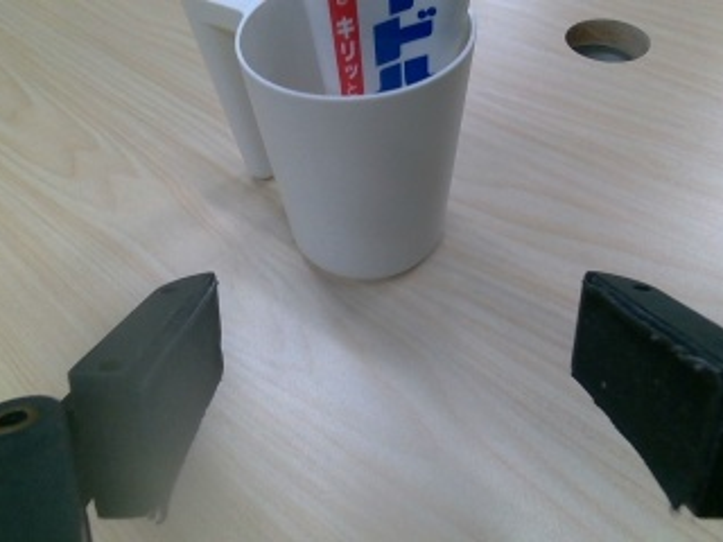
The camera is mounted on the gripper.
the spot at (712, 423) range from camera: 66 mm
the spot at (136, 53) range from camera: 338 mm
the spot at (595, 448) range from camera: 171 mm
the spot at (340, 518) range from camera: 164 mm
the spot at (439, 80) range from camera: 135 mm
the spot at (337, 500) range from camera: 167 mm
